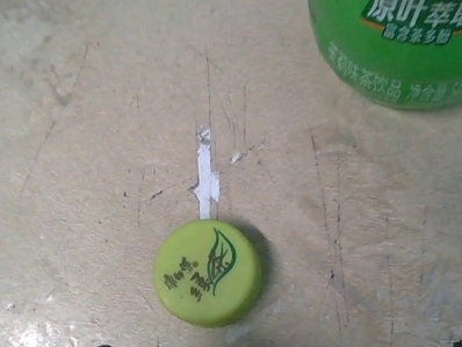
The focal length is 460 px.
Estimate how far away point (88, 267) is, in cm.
13.9
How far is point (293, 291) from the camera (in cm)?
13.3
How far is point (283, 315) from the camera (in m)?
0.13
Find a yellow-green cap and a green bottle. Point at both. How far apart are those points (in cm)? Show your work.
Yellow-green cap: pixel (207, 277), depth ≈ 12.5 cm
Green bottle: pixel (421, 20), depth ≈ 10.8 cm
Gap across the image ≈ 8.3 cm
Depth gap = 12.5 − 10.8 = 1.7 cm
Distance = √(gap across the image² + depth gap²) = √(8.3² + 1.7²) = 8.5 cm
